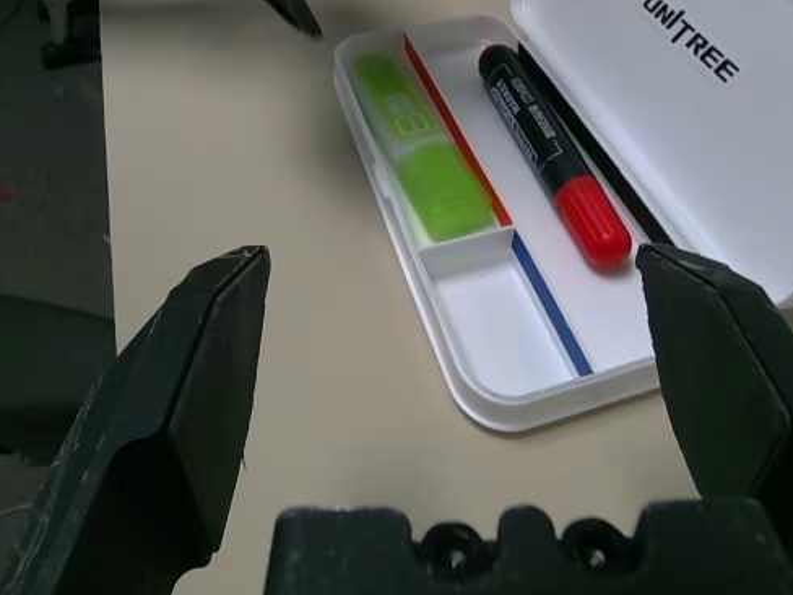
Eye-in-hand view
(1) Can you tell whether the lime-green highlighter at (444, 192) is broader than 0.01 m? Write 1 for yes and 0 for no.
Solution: 1
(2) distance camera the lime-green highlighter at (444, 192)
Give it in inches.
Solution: I'd estimate 9.2 in.
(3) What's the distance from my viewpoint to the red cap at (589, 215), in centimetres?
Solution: It's about 22.1 cm away.
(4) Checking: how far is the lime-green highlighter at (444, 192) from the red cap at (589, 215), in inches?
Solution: approx 2.0 in
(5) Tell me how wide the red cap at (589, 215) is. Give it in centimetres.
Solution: It's about 1.7 cm across.
